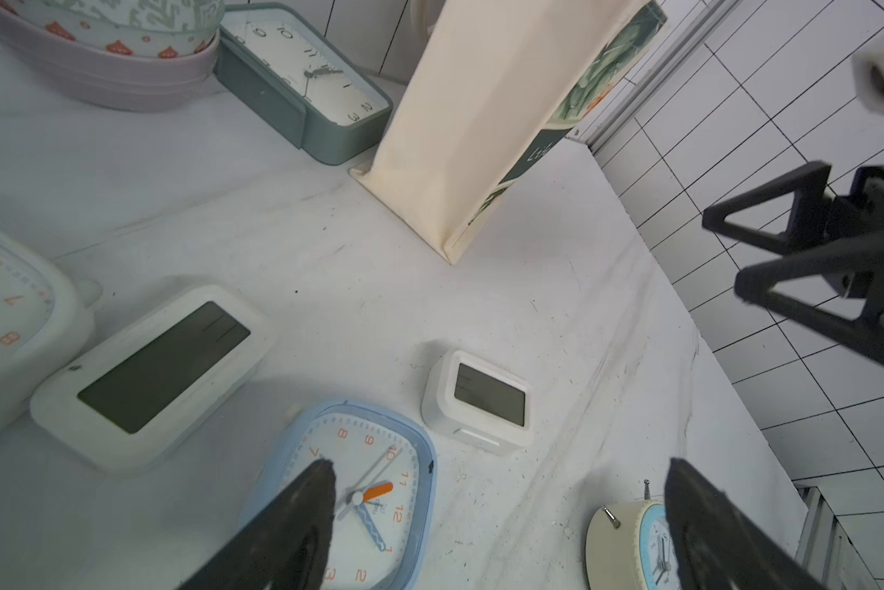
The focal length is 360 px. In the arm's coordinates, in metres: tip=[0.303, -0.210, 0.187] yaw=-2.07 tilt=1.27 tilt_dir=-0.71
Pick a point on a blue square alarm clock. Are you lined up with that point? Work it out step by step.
Blue square alarm clock: at (359, 499)
Spot straight below the gripper: (318, 550)
Error right in the picture ≈ 0.007 m
Error up in the picture ≈ 0.019 m
Picture right, in the arm's axes = (cos(yaw), sin(yaw)) = (cos(-2.07), sin(-2.07)) = (-0.479, -0.878)
Picture up, in the arm's axes = (-sin(yaw), cos(yaw)) = (0.878, -0.479)
Move = error right · picture right + error up · picture up = 0.007 · (-0.479, -0.878) + 0.019 · (0.878, -0.479) = (0.013, -0.015) m
Target = tip + move = (0.303, -0.210) + (0.013, -0.015) = (0.316, -0.225) m
Length of the move = √(0.013² + (-0.015)²) = 0.01985 m
Lined up (within 0.02 m)? 0.01985 < 0.02, so yes
